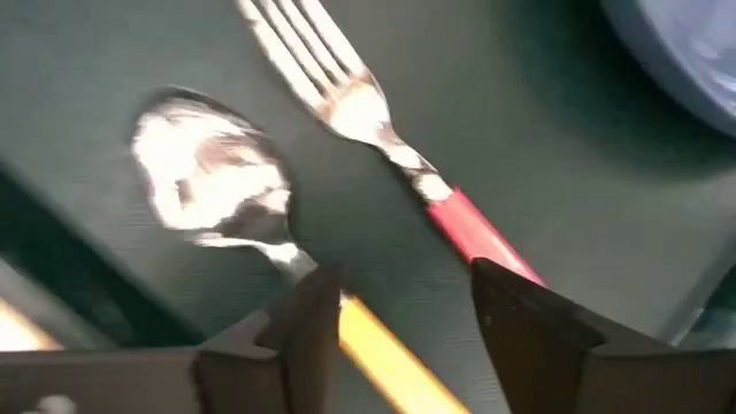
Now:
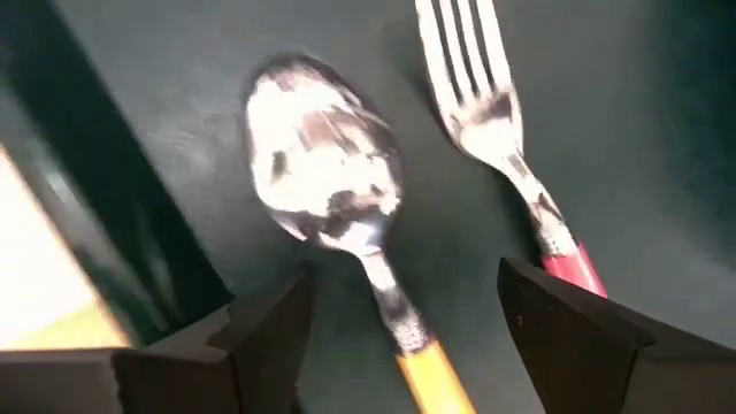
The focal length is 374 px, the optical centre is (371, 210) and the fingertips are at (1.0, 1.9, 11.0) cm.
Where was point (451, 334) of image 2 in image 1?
[366, 289]
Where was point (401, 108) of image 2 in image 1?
[274, 111]
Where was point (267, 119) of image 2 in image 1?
[162, 154]
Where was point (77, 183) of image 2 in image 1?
out of view
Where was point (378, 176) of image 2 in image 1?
[270, 178]
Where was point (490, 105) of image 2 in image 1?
[352, 90]
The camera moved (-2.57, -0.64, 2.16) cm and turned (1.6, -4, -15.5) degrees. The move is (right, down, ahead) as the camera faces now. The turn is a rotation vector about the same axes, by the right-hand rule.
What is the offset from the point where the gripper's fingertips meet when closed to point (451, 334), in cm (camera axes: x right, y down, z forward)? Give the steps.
Match in image 1: (366, 289)
Lens distortion: small
Corrected for the turn = (366, 289) rotated by (-1.6, 4, 15.5) degrees = (369, 299)
Shift in x = 369 - 451 = -82 px
Pixels from centre = 369 - 371 = -2 px
Depth = (focal length * move right - pixels from centre * move ahead) / shift = (374 * (-2.57) - (-2) * 2.16) / (-82) = (-961.18 - (-4.32)) / (-82) = -956.86 / (-82) = 11.7 cm
Right of the camera = (x - centre x) * depth / focal length = (451 - 371) * 11.7 / 374 = 2.5 cm
Down from the camera = (y - centre y) * depth / focal length = (334 - 210) * 11.7 / 374 = 3.9 cm
Offset = (right, down, depth) - fingertips = (2.5, 3.9, 11.7) - (1.0, 1.9, 11.0) = (1.5, 2.0, 0.7) cm
Between the fingers? no
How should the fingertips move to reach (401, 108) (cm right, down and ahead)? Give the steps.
Match in image 1: (274, 111)
Lens distortion: small
Corrected for the turn = (274, 111) rotated by (-1.6, 4, 15.5) degrees = (330, 105)
Shift in x = 330 - 401 = -71 px
Pixels from centre = 330 - 371 = -41 px
Depth = (focal length * move right - pixels from centre * move ahead) / shift = (374 * (-2.57) - (-41) * 2.16) / (-71) = (-961.18 - (-88.56)) / (-71) = -872.62 / (-71) = 12.3 cm
Right of the camera = (x - centre x) * depth / focal length = (401 - 371) * 12.3 / 374 = 1.0 cm
Down from the camera = (y - centre y) * depth / focal length = (108 - 210) * 12.3 / 374 = -3.4 cm
Offset = (right, down, depth) - fingertips = (1.0, -3.4, 12.3) - (1.0, 1.9, 11.0) = (0.0, -5.3, 1.3) cm
Between the fingers? no
